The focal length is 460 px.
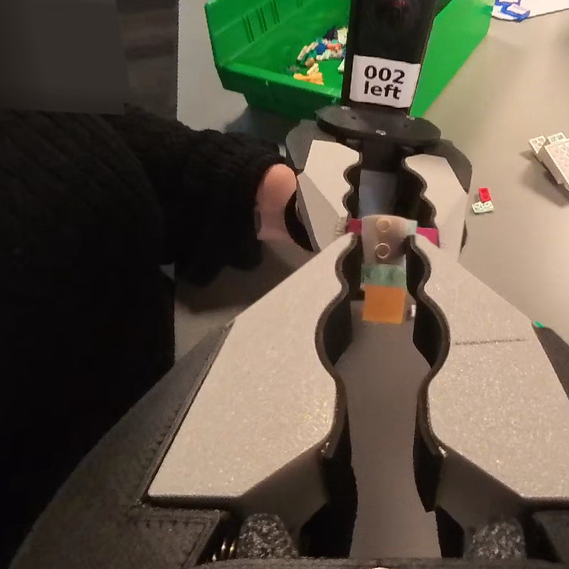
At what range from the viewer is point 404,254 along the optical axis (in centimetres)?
14.9

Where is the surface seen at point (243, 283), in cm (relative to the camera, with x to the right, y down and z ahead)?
(-2.8, -0.1, 37.5)

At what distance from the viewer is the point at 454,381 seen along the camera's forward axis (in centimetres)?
7.8

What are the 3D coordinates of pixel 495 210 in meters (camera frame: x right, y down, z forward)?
(0.181, -0.063, 0.362)

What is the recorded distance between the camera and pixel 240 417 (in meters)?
0.080

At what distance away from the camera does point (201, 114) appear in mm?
527

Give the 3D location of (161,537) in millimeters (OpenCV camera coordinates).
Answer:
(-15, 33, 65)

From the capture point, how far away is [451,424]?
2.78 inches

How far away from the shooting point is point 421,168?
215 mm

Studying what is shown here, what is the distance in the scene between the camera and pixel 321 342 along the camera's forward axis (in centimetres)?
9.4

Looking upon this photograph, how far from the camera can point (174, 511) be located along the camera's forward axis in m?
0.068

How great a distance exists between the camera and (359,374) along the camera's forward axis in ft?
0.982
